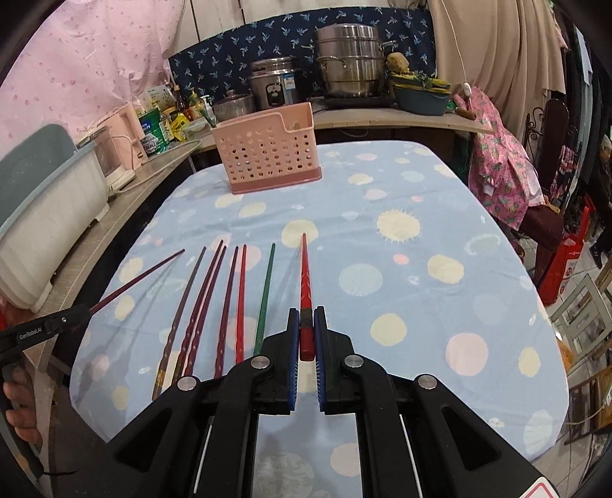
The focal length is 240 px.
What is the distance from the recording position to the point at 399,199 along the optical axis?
1.157 feet

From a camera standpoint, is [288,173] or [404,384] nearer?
[404,384]

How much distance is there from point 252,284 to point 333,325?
4.43 inches

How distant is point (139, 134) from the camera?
573mm

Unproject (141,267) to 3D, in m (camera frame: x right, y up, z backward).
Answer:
(-0.293, -0.018, -0.344)

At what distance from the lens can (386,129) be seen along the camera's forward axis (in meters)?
0.73

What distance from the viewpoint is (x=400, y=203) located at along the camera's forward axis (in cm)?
34.4

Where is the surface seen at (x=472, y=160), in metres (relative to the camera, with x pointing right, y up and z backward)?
(0.681, 0.397, -0.742)

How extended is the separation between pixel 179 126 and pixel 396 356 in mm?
1214

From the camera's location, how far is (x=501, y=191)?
28.43 inches

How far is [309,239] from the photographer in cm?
31.9

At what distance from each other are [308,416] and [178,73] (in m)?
1.58

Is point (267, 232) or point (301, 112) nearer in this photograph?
point (267, 232)

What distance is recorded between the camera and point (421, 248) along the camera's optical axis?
27.4 centimetres

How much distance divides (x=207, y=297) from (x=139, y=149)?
2.441 feet

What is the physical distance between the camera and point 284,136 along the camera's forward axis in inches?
14.77

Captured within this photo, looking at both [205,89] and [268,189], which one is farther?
[205,89]
